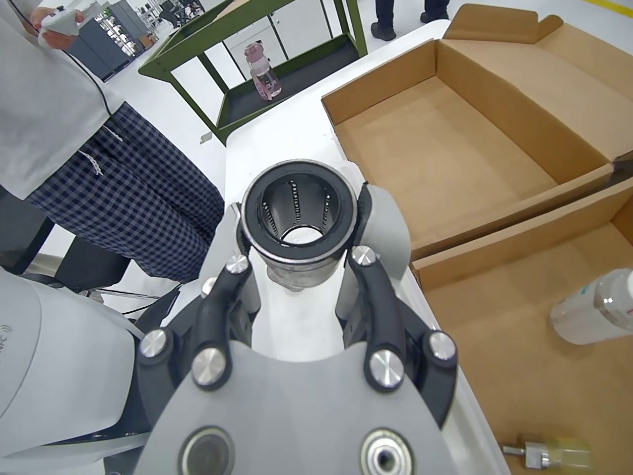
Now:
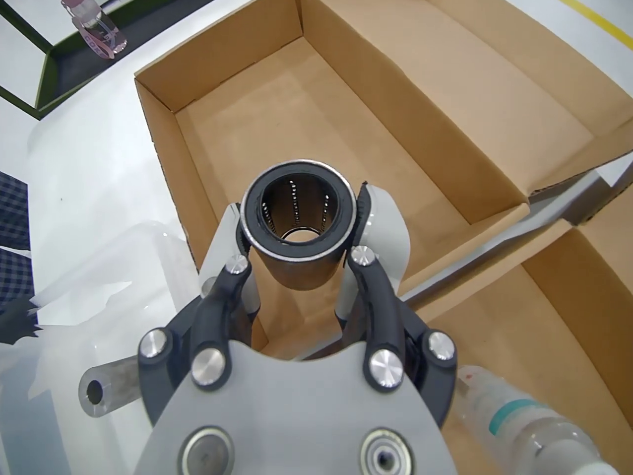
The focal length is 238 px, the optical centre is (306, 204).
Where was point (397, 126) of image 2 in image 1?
[513, 130]
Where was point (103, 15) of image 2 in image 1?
[270, 69]
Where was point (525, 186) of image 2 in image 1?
[612, 156]
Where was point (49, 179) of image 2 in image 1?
[243, 162]
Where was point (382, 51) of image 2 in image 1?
[503, 77]
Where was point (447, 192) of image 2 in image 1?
[557, 177]
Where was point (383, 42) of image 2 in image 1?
[504, 72]
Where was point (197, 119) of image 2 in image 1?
[352, 128]
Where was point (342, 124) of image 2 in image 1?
[465, 131]
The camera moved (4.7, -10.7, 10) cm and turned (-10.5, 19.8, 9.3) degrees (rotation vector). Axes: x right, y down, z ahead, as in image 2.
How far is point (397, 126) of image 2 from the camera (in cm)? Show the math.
Same point in image 1: (513, 130)
Lens distortion: too large to triangulate
Depth by eye ≈ 22.0 cm
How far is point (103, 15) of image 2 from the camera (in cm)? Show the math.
Same point in image 1: (270, 69)
Lens distortion: too large to triangulate
Depth by eye ≈ 65.1 cm
